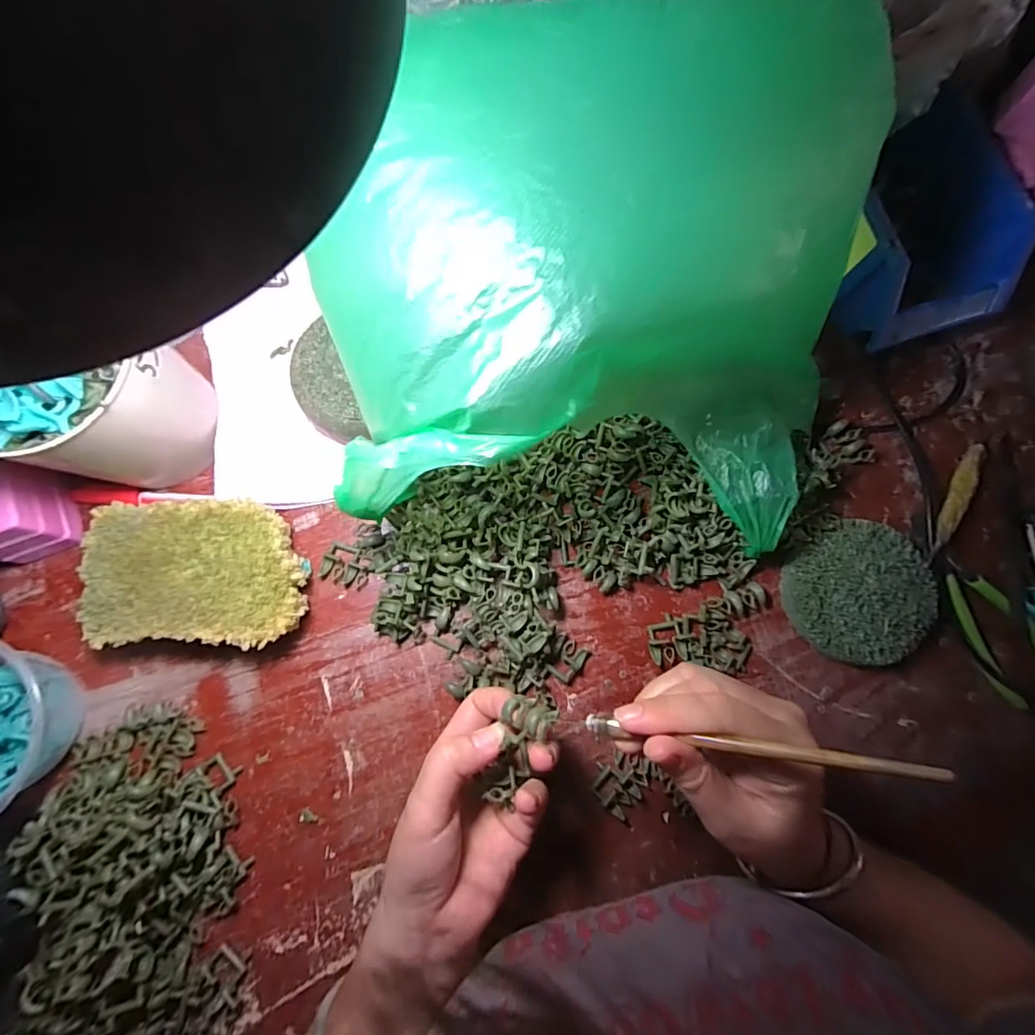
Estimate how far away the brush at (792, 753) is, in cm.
21.4
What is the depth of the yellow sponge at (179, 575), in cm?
33.9
